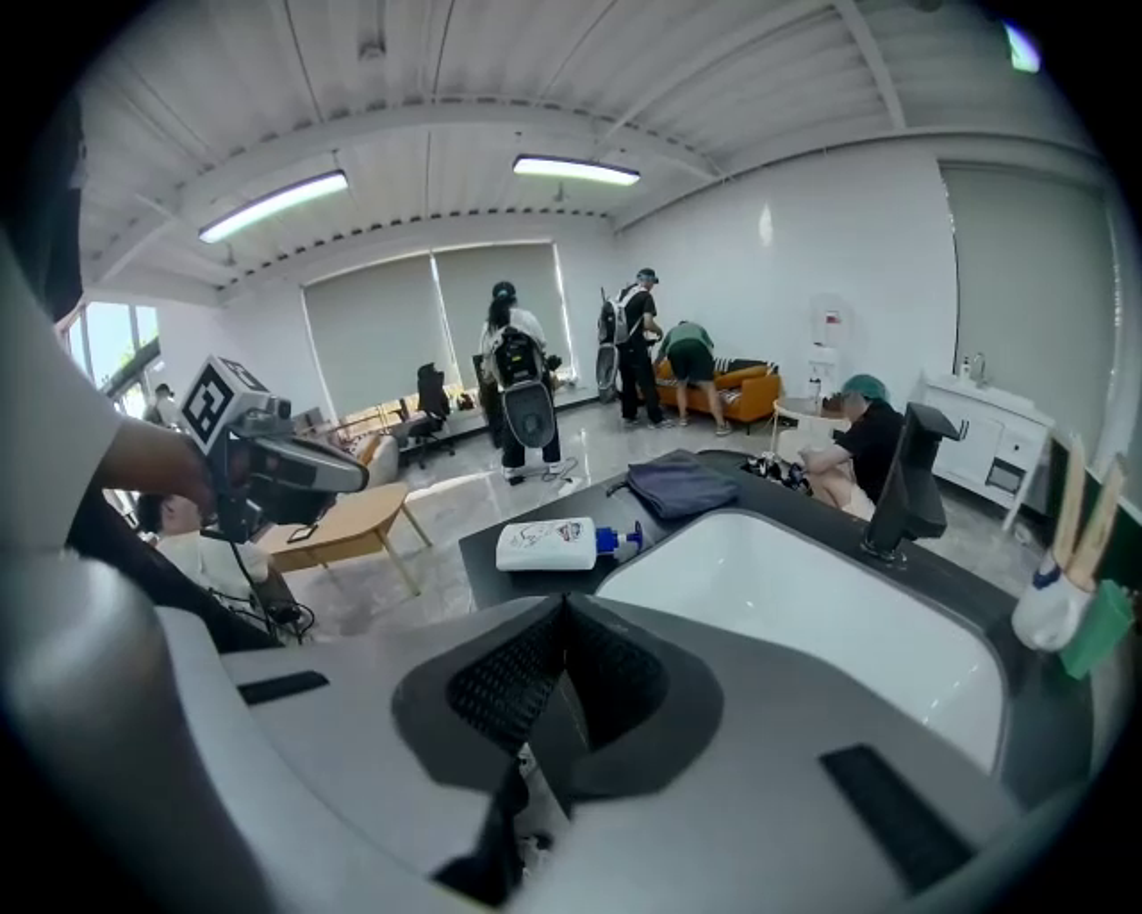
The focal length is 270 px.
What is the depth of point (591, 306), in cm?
360.5
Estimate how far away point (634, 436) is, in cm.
268.3
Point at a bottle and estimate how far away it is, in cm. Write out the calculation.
Location: (568, 543)
Opposite edges: (570, 518), (570, 570)
Size in the image = 570 − 518 = 52 px
Physical size ≈ 6.1 cm
Depth = focal length × physical size ÷ size in the image = 270 × 6.1 ÷ 52 = 31.7 cm
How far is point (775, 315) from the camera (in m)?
2.141
